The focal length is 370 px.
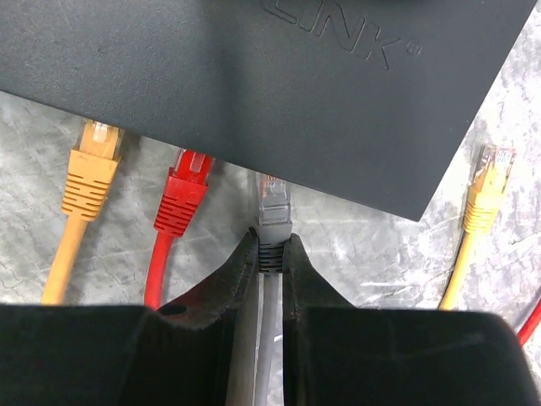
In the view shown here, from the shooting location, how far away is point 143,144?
5.11 inches

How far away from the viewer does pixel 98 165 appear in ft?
0.38

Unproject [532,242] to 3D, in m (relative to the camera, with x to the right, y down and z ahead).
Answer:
(0.147, 0.022, 0.198)

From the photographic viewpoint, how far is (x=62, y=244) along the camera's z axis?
12.3 centimetres

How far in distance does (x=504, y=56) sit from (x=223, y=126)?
96 mm

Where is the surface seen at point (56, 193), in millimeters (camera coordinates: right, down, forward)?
(-74, -3, 129)

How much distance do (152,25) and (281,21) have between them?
3.4 centimetres

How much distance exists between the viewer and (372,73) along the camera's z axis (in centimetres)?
10.9

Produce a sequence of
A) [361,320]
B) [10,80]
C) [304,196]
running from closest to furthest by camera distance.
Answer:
[361,320] → [10,80] → [304,196]

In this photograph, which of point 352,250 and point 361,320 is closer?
point 361,320

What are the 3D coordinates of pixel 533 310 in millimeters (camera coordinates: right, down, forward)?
(165, 68, 223)

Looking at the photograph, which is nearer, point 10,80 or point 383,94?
point 10,80

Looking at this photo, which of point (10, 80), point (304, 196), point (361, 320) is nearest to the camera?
point (361, 320)

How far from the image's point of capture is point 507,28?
11.3cm

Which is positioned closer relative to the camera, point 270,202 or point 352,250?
point 270,202

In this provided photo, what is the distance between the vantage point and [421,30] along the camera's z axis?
0.11 metres

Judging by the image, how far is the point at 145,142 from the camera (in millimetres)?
130

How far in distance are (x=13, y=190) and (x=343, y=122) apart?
0.367 ft

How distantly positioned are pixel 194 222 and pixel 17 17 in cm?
8.3

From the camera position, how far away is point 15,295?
0.14 m

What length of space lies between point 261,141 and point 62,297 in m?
0.09

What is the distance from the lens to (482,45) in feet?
0.37

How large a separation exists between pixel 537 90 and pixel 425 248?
0.291 ft
